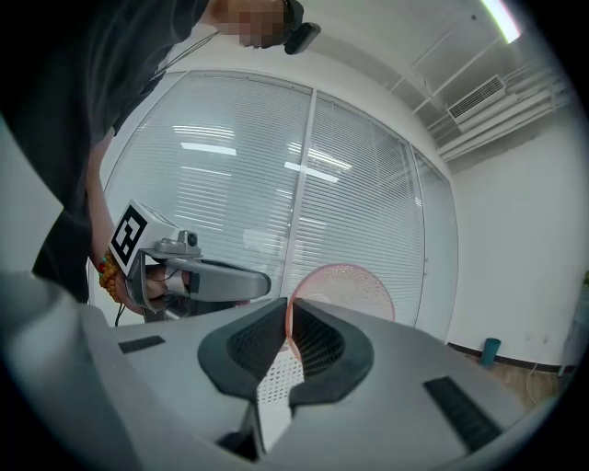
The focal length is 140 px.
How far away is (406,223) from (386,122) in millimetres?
958

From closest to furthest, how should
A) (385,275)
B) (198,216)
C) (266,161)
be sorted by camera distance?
(198,216) → (266,161) → (385,275)

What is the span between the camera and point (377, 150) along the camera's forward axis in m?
0.885

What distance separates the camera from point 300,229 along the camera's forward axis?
2.140ft

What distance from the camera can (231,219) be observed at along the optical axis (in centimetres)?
58.5

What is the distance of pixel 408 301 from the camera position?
2.698ft

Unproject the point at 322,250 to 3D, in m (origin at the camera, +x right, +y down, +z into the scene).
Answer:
(0.142, 0.083, 0.674)

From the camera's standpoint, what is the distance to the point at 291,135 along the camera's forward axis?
0.706 metres

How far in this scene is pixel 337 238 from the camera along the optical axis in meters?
0.703

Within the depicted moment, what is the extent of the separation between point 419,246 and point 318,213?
93.9cm

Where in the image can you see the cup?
(355, 284)

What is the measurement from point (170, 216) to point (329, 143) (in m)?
0.952

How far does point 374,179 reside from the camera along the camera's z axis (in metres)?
0.826

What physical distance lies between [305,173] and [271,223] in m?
0.317

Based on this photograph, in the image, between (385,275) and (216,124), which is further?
(385,275)

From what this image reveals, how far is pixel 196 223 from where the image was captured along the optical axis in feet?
1.786

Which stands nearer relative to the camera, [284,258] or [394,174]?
[284,258]

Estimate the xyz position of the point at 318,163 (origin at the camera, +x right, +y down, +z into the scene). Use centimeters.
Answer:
(14.0, -39.6, 72.3)
